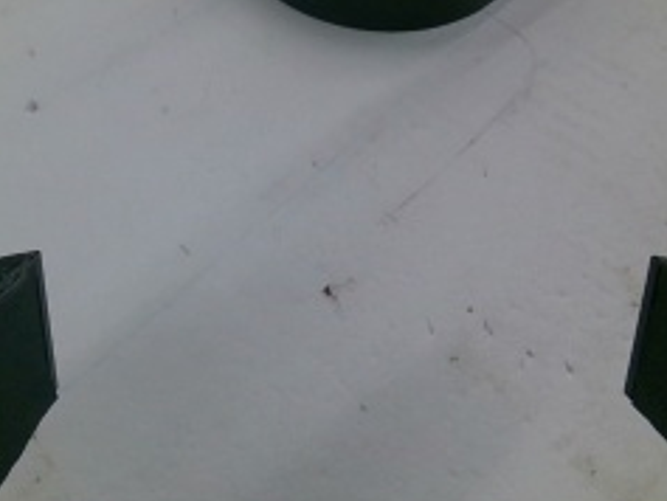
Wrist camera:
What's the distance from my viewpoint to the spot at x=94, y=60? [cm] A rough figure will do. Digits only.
27

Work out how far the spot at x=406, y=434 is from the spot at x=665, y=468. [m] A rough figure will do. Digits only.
0.08

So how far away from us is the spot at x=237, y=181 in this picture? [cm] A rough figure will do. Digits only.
25

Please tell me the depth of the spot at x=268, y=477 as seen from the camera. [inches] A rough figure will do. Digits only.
8

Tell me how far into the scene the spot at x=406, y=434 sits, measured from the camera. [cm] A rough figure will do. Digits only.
20

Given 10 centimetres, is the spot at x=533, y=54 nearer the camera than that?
no

